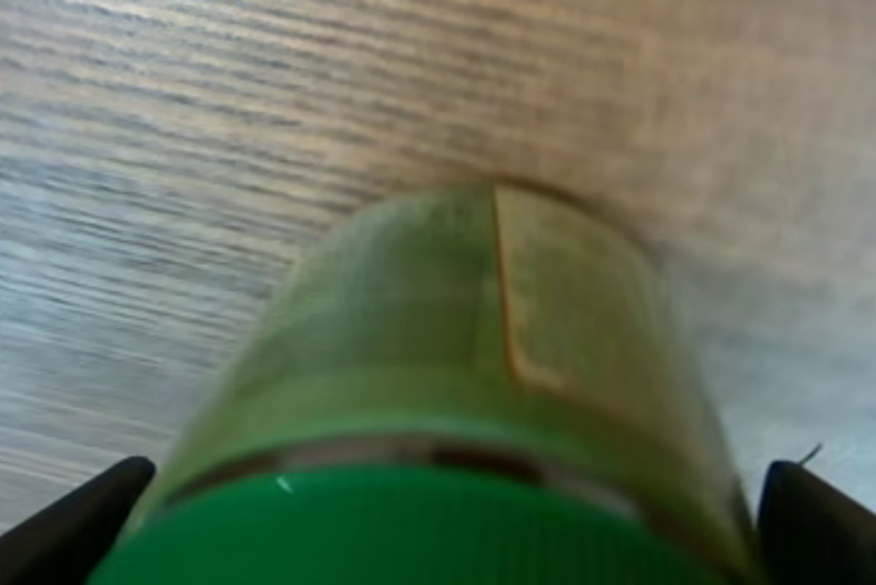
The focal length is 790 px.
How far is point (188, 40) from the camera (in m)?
0.11
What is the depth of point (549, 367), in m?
0.08
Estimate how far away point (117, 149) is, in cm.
12.0
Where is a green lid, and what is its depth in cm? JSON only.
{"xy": [362, 554], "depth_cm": 5.5}
